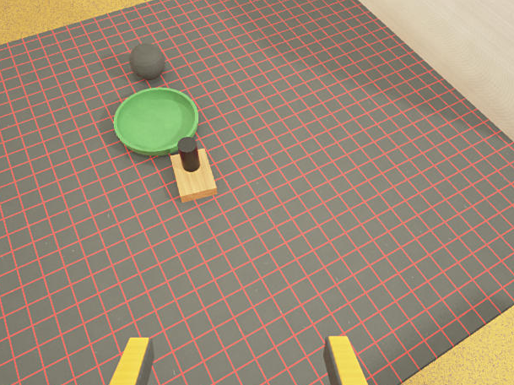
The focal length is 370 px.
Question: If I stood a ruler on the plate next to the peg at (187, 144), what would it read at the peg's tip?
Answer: 4.0 centimetres

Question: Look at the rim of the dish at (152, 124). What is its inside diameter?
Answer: 10.1 centimetres

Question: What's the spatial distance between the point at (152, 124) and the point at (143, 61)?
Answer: 8.7 centimetres

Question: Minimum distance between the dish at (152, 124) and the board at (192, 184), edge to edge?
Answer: 0.9 centimetres

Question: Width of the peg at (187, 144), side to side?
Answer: 2.2 centimetres

